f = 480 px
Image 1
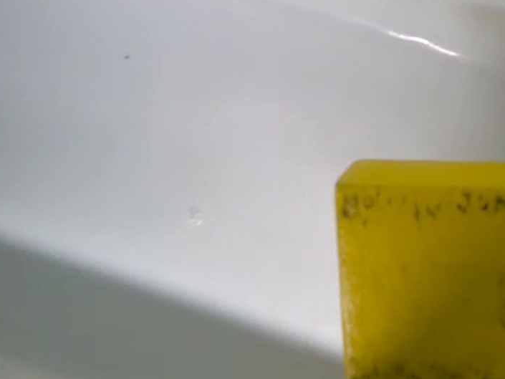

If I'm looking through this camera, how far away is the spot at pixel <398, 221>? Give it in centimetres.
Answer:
7
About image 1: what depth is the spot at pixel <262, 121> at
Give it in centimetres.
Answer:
15
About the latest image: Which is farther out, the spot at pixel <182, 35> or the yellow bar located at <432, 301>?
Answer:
spot at pixel <182, 35>
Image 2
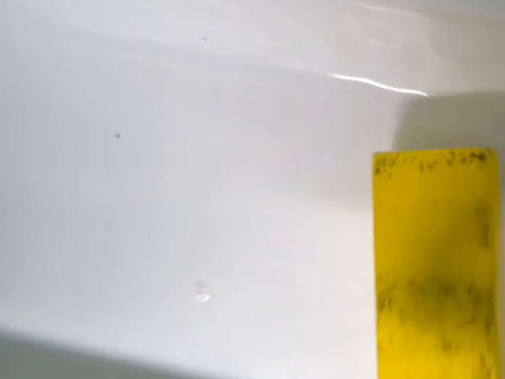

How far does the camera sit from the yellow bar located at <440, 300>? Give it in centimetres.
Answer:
10
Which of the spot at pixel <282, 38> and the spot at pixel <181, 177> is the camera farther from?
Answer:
spot at pixel <181, 177>
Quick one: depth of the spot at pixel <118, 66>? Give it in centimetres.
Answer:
15
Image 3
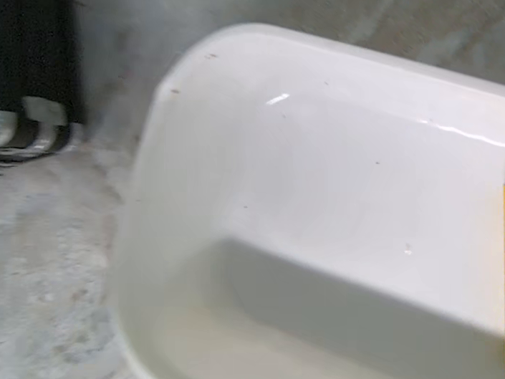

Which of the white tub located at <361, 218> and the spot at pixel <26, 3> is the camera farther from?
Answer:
spot at pixel <26, 3>
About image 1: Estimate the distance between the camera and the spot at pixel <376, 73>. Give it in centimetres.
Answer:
13
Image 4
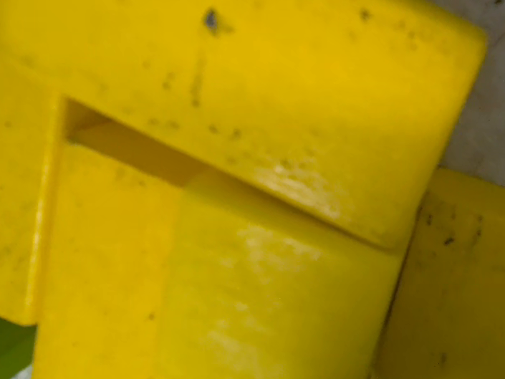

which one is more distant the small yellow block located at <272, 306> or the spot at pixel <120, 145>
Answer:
spot at pixel <120, 145>
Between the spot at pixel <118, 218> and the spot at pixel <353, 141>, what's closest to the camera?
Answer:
spot at pixel <353, 141>
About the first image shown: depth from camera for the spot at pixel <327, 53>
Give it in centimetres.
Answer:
13
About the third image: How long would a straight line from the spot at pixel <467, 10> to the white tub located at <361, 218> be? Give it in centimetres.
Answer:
13
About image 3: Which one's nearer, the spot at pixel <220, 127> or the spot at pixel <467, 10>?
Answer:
spot at pixel <467, 10>
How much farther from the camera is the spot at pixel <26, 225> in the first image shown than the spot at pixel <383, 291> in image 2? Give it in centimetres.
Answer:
8
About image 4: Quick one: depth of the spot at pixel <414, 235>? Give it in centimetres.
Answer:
8
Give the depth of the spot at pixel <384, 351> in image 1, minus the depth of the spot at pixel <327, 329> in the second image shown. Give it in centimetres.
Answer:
-7
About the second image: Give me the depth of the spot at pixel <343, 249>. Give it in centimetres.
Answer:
14
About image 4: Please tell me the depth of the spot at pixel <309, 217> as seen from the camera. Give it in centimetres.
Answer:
7
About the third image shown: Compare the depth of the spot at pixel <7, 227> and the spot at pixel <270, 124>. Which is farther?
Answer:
spot at pixel <7, 227>
